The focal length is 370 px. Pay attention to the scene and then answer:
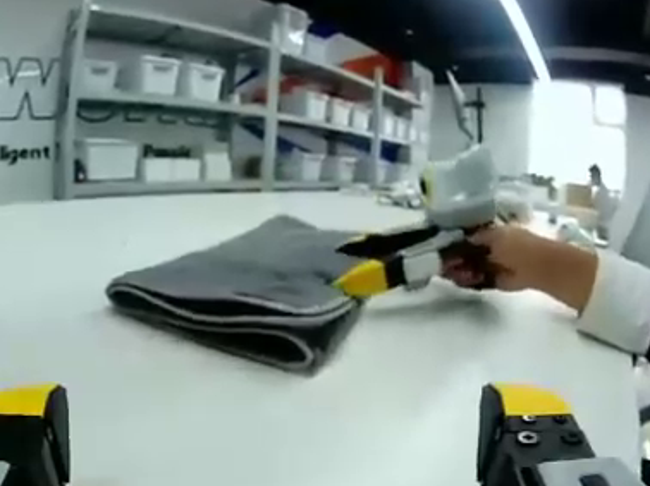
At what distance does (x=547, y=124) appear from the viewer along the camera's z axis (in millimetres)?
4881

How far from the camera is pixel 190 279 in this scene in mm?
273

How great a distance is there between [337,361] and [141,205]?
2.683 ft

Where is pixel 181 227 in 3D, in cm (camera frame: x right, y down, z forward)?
(-25.9, -2.7, 62.2)

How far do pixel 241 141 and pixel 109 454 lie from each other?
3429mm

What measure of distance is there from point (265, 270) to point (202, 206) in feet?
2.130

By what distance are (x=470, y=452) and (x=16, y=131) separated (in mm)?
2861

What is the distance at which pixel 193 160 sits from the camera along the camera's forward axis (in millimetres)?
2636

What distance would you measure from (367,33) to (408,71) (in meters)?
1.052

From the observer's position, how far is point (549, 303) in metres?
0.372

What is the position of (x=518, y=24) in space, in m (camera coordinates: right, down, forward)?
(2.185, -2.252, 2.979)

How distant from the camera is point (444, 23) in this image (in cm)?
392.5

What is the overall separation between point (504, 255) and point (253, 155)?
10.729 ft

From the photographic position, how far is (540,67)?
13.569ft

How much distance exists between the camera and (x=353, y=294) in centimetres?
31.0

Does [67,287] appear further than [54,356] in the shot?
Yes

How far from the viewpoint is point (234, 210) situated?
88.7 cm

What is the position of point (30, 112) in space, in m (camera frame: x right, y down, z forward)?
(-2.038, -0.925, 1.810)

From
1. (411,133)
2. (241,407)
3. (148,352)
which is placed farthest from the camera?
(411,133)

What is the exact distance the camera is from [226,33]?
225.7 cm

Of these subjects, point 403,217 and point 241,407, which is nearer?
point 241,407

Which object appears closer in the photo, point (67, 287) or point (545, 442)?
point (545, 442)

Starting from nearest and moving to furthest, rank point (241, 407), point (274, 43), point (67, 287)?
point (241, 407) → point (67, 287) → point (274, 43)
